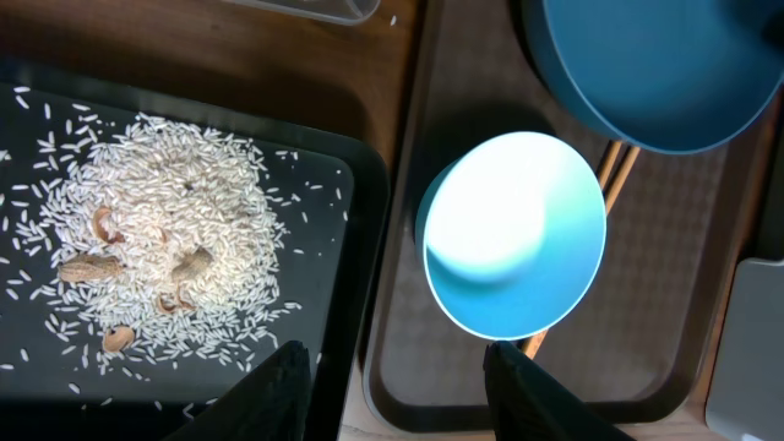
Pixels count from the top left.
Q1. Turned upside down by a half turn, would the image show the shallow black rectangular tray at [39, 406] in its left half?
A1. No

Q2. Which side should I shove the shallow black rectangular tray at [39, 406] from, right or left, so it slides out of the frame across the closer side edge?
A2. Right

